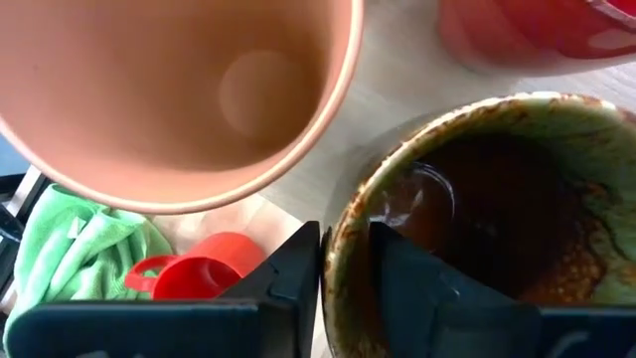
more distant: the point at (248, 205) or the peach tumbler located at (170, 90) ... the point at (248, 205)
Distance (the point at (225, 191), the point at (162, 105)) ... 8cm
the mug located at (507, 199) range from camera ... 14cm
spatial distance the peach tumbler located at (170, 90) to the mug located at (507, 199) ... 15cm
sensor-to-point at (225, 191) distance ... 7cm
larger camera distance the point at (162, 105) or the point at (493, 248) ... the point at (493, 248)
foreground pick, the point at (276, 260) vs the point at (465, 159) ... the point at (276, 260)
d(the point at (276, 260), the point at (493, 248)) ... 12cm
